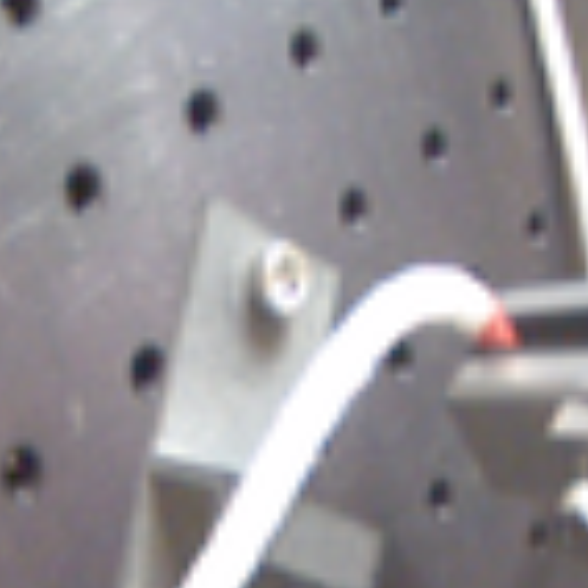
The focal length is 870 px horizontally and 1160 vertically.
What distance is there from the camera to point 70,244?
0.421ft

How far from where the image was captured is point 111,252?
0.132 m

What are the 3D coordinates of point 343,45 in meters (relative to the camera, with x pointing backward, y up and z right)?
(-0.160, 0.035, 0.009)

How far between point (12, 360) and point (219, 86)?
0.049 metres

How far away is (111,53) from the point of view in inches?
5.25

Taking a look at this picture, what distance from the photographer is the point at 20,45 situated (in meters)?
0.124

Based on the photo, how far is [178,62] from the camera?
0.140 meters

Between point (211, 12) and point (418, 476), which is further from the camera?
point (418, 476)

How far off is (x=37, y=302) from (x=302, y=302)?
4.6 cm

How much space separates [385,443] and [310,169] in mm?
41

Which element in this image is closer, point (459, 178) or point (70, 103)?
point (70, 103)

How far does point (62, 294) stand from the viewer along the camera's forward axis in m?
0.127

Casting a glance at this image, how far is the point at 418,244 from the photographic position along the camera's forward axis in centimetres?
17.0

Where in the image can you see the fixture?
(244, 575)

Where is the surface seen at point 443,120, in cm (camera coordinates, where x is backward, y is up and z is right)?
(-17.5, 2.7, 3.0)

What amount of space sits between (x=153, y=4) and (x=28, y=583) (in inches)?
2.80

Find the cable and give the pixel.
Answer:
[277, 476]

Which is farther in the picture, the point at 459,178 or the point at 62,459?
the point at 459,178

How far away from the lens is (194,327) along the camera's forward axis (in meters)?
0.137
